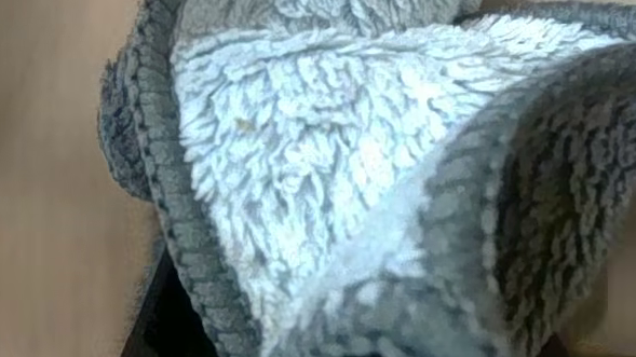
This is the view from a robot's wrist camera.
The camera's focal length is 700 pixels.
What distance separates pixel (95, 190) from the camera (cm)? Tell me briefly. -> Around 18.9 cm.
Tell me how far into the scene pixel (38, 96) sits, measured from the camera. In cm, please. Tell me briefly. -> Close to 19.1 cm.
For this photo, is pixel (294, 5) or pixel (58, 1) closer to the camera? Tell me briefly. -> Pixel (294, 5), I think.
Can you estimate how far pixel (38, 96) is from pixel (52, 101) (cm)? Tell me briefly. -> 0.5 cm
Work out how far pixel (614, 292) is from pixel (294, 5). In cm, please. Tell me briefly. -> My estimate is 8.9 cm.
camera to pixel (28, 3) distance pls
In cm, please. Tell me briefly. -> It's about 18.8 cm away.
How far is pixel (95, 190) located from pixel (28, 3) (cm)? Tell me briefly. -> roughly 5.5 cm
